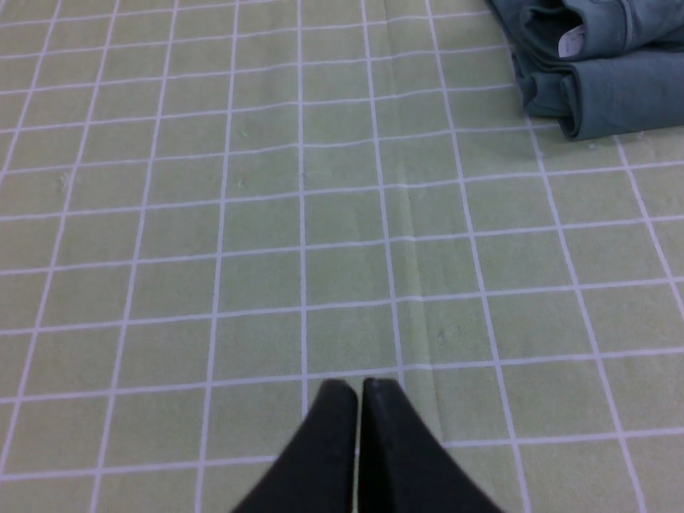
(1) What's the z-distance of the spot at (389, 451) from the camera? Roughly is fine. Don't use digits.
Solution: Eighty-seven millimetres.
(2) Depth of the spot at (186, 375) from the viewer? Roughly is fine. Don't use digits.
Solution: Three hundred twenty-four millimetres.
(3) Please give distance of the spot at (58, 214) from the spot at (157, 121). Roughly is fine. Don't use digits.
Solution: Ninety millimetres.
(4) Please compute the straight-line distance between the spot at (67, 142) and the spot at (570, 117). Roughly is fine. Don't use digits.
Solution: Three hundred twenty-three millimetres.
